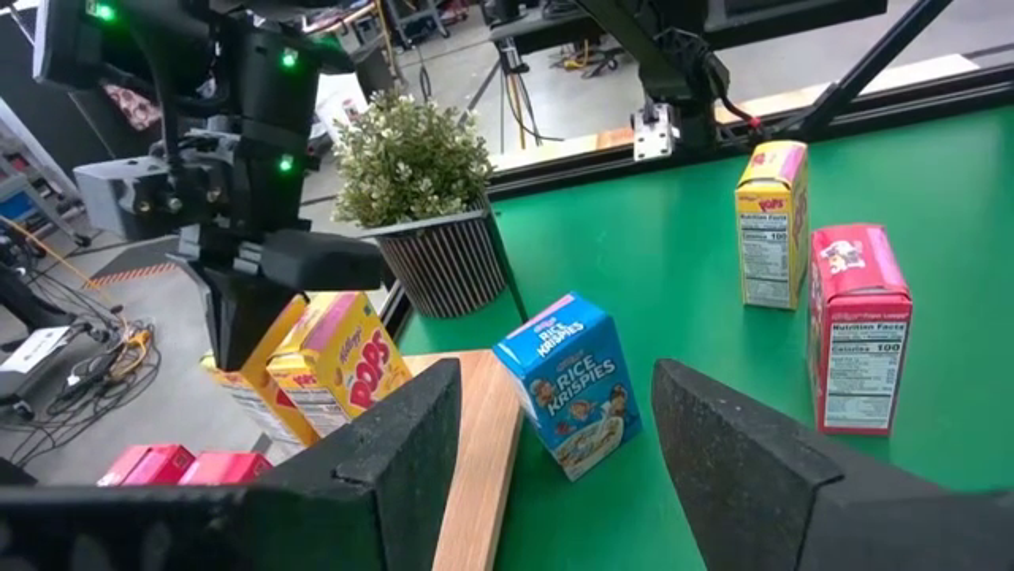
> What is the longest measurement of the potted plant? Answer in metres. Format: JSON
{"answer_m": 0.23}
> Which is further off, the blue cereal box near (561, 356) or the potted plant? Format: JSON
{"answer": "potted plant"}
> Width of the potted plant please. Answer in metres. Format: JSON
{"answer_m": 0.15}
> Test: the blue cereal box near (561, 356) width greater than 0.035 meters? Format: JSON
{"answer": true}
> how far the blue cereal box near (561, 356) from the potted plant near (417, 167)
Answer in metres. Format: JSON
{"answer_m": 0.26}
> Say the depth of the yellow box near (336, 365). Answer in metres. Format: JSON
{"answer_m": 0.33}
